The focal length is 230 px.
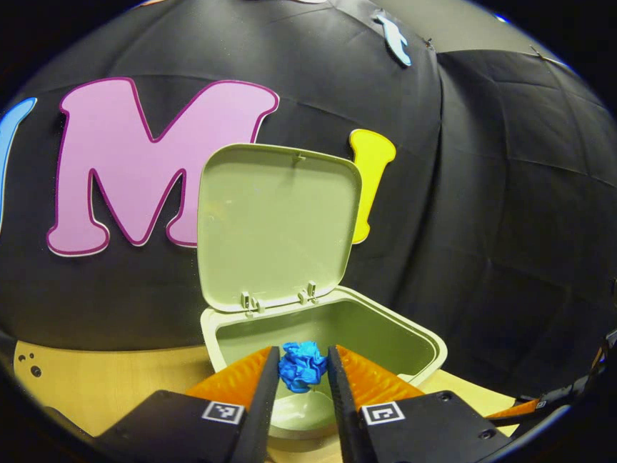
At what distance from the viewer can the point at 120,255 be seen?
260 millimetres

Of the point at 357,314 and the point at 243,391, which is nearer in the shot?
the point at 243,391

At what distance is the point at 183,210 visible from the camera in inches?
11.88

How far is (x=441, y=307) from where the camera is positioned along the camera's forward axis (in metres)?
0.653

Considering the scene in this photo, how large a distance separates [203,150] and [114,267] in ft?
0.818

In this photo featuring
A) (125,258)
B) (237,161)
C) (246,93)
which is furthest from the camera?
(246,93)

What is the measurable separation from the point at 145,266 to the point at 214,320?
0.603 ft

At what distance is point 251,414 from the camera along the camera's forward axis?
59 mm

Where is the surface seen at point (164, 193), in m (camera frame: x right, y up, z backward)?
(-0.205, 0.066, -0.278)

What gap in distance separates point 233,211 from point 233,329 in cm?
14.8

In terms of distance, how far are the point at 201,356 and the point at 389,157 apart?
2.358 feet

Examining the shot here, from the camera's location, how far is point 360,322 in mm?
283

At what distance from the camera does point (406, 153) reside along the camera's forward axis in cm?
57.0

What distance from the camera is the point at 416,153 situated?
0.597m

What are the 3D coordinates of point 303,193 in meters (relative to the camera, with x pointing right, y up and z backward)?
(-0.005, 0.047, -0.246)

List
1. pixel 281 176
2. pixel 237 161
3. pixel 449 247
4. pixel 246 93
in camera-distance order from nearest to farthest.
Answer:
pixel 237 161
pixel 281 176
pixel 246 93
pixel 449 247

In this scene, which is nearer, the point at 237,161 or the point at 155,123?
the point at 237,161

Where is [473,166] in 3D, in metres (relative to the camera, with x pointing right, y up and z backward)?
(0.536, 0.248, -0.575)

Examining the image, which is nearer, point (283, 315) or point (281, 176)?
point (281, 176)

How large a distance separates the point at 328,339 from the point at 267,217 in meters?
0.243

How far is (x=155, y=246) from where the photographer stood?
29.2cm

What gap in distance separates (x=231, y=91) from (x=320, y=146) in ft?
0.670

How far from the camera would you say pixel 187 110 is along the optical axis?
0.260 m
